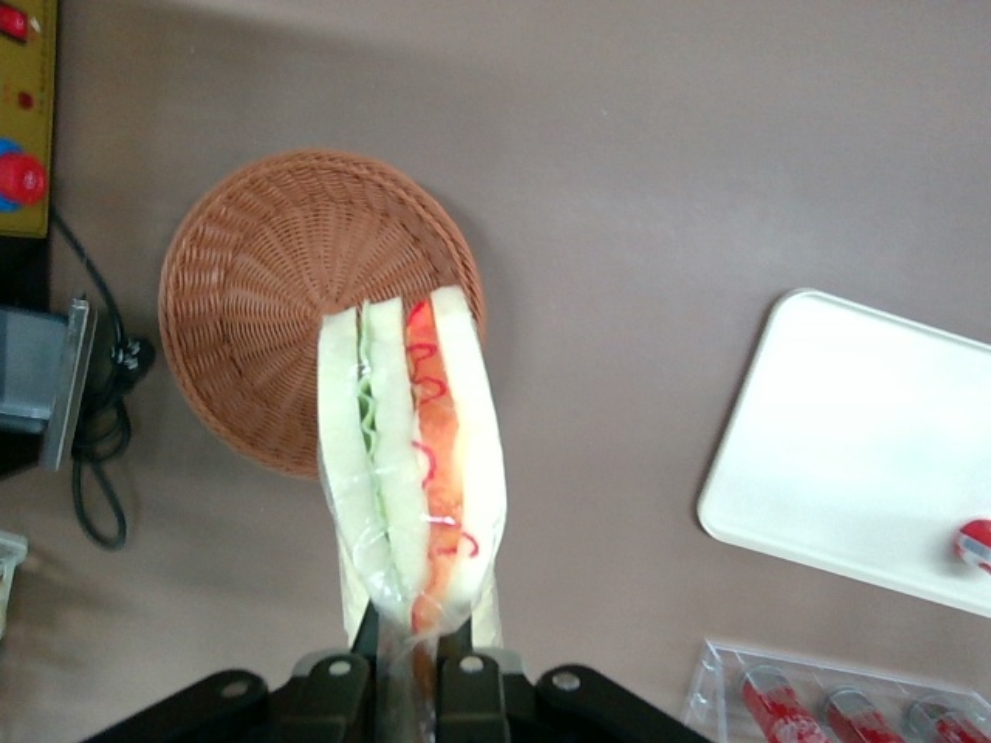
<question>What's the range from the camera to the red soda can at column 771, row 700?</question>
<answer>Somewhere near 0.598 m.</answer>
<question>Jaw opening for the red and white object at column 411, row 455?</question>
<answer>The red and white object at column 411, row 455: about 0.044 m.</answer>
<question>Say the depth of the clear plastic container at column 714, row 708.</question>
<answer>It's about 0.648 m away.</answer>
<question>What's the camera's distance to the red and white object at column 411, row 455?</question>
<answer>That's 0.148 m.</answer>
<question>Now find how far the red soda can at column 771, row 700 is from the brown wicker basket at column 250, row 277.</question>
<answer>My estimate is 0.657 m.</answer>
